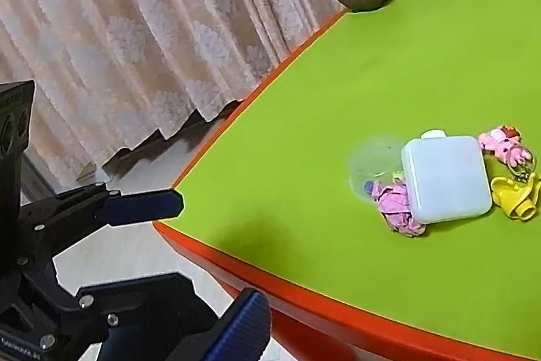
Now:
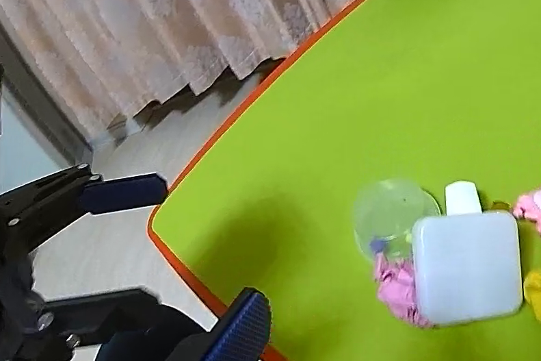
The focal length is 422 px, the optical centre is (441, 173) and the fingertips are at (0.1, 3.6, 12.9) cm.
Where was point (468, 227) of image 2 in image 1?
[444, 145]
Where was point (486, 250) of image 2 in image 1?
[460, 162]
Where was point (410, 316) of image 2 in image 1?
[405, 223]
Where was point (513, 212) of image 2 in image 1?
[476, 147]
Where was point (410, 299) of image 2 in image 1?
[404, 205]
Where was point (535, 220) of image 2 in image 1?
[493, 151]
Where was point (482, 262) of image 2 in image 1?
[457, 170]
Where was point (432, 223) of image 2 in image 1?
[417, 144]
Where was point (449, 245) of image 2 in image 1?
[431, 158]
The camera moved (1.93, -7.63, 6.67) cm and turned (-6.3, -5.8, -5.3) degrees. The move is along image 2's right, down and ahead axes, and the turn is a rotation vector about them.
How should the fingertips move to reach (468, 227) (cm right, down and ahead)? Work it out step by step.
In image 1: (444, 145)
Lens distortion: small
Corrected for the turn = (444, 145) rotated by (6.3, 5.8, 5.3) degrees = (492, 100)
Disparity in y = 100 - 227 = -127 px
Pixels from centre = 100 - 173 = -73 px
Depth = (focal length * move down - pixels from centre * move ahead) / disparity = (422 * (-7.63) - (-73) * 6.67) / (-127) = (-3219.86 - (-486.91)) / (-127) = -2732.95 / (-127) = 21.5 cm
Right of the camera = (x - centre x) * depth / focal length = (468 - 441) * 21.5 / 422 = 1.4 cm
Down from the camera = (y - centre y) * depth / focal length = (227 - 173) * 21.5 / 422 = 2.8 cm
Offset = (right, down, depth) - fingertips = (1.4, 2.8, 21.5) - (0.1, 3.6, 12.9) = (1.3, -0.8, 8.6) cm
Between the fingers? no
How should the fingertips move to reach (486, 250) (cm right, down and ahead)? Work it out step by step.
In image 1: (460, 162)
Lens distortion: small
Corrected for the turn = (460, 162) rotated by (6.3, 5.8, 5.3) degrees = (507, 119)
Disparity in y = 119 - 250 = -131 px
Pixels from centre = 119 - 173 = -54 px
Depth = (focal length * move down - pixels from centre * move ahead) / disparity = (422 * (-7.63) - (-54) * 6.67) / (-131) = (-3219.86 - (-360.18)) / (-131) = -2859.68 / (-131) = 21.8 cm
Right of the camera = (x - centre x) * depth / focal length = (486 - 441) * 21.8 / 422 = 2.3 cm
Down from the camera = (y - centre y) * depth / focal length = (250 - 173) * 21.8 / 422 = 4.0 cm
Offset = (right, down, depth) - fingertips = (2.3, 4.0, 21.8) - (0.1, 3.6, 12.9) = (2.2, 0.4, 8.9) cm
Between the fingers? no
